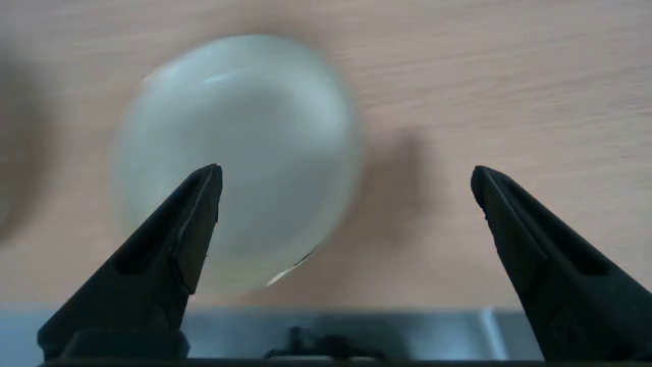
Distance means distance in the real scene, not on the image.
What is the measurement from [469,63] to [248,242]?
163 mm

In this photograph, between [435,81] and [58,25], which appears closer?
[435,81]

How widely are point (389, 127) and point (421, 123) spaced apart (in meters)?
0.018

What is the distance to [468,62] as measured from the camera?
7.44 inches

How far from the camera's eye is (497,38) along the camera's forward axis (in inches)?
7.34

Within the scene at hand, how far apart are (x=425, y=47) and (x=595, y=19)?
87 mm

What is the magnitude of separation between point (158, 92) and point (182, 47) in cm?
5.2

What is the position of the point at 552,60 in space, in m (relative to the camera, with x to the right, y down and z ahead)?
(0.125, -0.066, 0.178)

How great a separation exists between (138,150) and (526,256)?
20.9 centimetres

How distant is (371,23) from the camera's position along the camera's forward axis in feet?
0.675

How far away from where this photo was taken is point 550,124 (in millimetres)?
174

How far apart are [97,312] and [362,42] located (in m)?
0.192

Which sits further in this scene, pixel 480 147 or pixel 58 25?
pixel 58 25

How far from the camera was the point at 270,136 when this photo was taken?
201 millimetres

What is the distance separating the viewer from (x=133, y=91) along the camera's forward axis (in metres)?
0.237

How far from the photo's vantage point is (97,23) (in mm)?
254

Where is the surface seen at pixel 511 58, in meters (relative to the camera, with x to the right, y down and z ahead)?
(0.106, -0.069, 0.183)

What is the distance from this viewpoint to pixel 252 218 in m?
0.195

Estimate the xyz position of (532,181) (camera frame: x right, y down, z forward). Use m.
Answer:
(0.110, 0.000, 0.173)

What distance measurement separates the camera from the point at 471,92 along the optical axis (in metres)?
0.186

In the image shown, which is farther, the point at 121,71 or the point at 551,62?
the point at 121,71
